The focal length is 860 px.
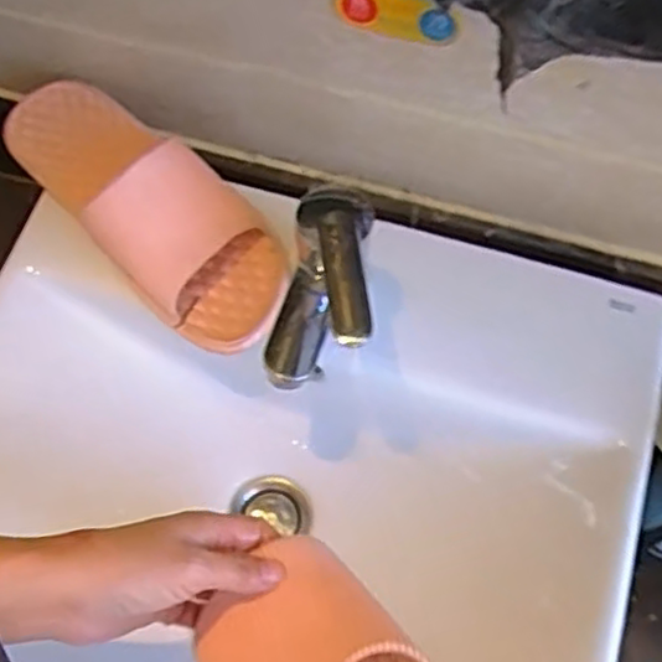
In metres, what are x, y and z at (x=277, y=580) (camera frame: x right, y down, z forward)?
(-0.026, 0.120, 0.406)

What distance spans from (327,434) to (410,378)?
0.089 metres

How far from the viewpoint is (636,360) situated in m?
0.596

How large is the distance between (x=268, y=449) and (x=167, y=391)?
90 millimetres

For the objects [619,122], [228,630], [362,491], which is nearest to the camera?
[228,630]

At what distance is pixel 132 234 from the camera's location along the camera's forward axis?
1.809 feet

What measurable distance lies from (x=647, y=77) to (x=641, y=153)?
69mm

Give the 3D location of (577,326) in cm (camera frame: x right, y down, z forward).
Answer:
(16.7, -0.2, 60.7)

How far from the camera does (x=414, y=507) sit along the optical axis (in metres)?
0.609

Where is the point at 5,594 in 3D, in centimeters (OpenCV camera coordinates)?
(-13.7, 11.1, 34.7)

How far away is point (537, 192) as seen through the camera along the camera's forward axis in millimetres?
648

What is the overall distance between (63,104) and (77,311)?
0.161 meters

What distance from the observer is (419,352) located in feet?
1.994

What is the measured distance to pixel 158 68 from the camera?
0.642 m

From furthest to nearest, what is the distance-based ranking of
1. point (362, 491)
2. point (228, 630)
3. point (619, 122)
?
1. point (362, 491)
2. point (619, 122)
3. point (228, 630)

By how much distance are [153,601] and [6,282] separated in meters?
0.315

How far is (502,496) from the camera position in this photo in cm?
57.8

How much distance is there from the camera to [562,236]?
677 mm

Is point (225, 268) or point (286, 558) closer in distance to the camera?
point (286, 558)

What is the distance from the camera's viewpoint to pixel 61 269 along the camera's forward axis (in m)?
0.618

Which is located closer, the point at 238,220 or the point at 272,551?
the point at 272,551

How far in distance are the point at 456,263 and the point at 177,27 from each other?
0.830ft

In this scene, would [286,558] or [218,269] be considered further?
[218,269]
